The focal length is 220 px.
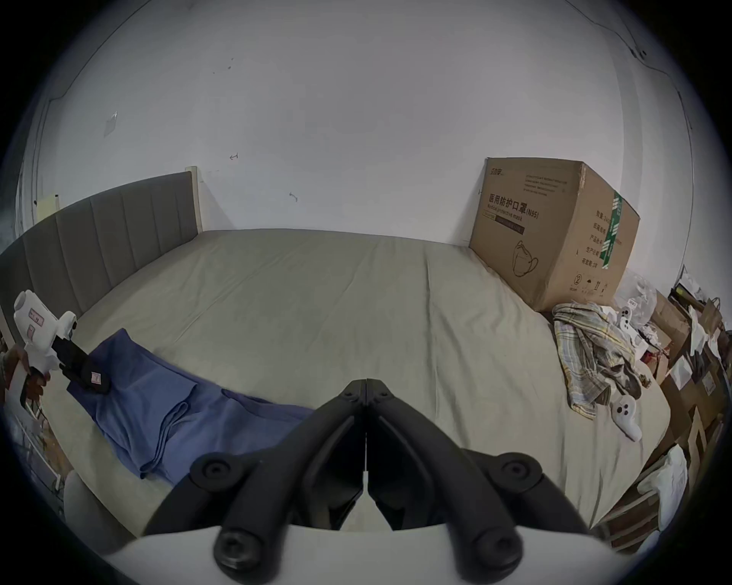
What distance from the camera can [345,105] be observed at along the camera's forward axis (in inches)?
28.48

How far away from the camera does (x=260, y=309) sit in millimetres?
437

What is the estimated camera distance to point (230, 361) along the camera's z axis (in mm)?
306

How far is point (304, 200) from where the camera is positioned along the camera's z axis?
0.950 metres

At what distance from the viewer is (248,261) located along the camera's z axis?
25.48 inches

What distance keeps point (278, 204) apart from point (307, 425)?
1088mm

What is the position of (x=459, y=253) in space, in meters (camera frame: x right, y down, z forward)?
(0.432, -0.185, 0.932)

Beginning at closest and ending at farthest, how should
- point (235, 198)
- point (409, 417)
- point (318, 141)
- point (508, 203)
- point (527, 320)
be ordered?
point (409, 417) < point (527, 320) < point (508, 203) < point (318, 141) < point (235, 198)

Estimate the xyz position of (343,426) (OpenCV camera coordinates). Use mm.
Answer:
(-9, 51, 72)

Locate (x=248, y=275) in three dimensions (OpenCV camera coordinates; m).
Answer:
(-0.340, -0.052, 0.565)

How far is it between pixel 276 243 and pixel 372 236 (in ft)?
1.449

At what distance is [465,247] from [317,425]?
114.4 centimetres

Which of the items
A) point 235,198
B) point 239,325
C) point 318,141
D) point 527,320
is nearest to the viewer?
point 239,325

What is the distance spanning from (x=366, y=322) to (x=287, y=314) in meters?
0.168

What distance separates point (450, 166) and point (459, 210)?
22.9 cm

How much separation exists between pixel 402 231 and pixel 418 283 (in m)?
0.510

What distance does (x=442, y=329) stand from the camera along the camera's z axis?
439 millimetres

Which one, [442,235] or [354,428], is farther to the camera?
[442,235]

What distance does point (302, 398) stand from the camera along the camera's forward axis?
0.899 ft

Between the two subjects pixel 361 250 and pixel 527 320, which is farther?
pixel 361 250

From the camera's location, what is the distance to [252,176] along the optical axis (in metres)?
0.874

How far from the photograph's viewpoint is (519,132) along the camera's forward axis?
0.724 m
